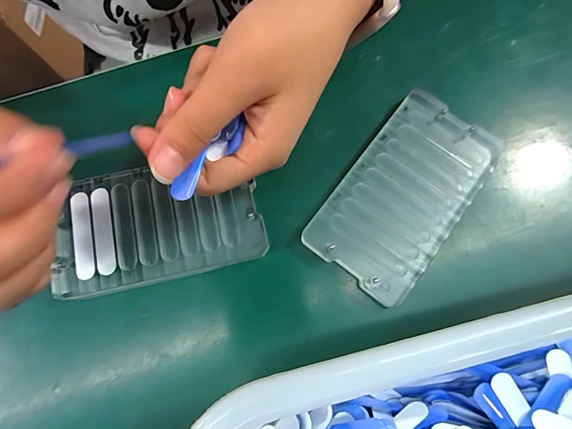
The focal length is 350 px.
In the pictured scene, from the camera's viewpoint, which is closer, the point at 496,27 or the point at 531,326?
the point at 531,326

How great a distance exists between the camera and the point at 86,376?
0.197 meters

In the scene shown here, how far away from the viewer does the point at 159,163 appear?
0.470ft

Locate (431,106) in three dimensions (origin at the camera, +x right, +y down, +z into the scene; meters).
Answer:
(0.093, -0.069, 0.225)

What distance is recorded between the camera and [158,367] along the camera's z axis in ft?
0.652

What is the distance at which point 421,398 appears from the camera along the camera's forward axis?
163mm

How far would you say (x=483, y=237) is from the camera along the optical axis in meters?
0.212

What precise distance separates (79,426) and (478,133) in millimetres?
286

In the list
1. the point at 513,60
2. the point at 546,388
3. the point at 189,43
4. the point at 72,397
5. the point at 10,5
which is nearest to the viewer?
the point at 546,388

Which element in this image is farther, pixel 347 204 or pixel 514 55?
pixel 514 55

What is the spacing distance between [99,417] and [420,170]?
233 millimetres

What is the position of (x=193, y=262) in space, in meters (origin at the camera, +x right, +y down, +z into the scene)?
(-0.053, 0.027, 0.202)

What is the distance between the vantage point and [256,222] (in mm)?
206

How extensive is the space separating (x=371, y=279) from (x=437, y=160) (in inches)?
3.40

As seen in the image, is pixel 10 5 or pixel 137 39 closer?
pixel 137 39

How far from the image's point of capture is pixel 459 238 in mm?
213

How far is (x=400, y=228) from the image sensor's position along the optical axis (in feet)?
0.675

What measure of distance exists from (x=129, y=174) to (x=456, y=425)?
220 mm

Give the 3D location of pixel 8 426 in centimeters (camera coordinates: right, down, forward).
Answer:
(-15.3, 11.7, 19.3)

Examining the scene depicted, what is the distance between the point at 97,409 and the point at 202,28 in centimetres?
25.9

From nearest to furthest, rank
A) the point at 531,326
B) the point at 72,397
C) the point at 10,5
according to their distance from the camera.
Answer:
1. the point at 531,326
2. the point at 72,397
3. the point at 10,5

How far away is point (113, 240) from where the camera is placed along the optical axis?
0.669 feet

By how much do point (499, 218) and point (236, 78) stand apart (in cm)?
17.8
